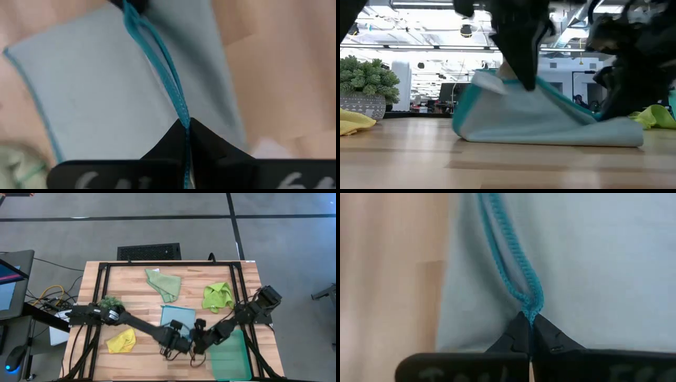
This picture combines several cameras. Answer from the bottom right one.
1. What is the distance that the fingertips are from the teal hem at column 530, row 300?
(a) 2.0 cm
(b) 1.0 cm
a
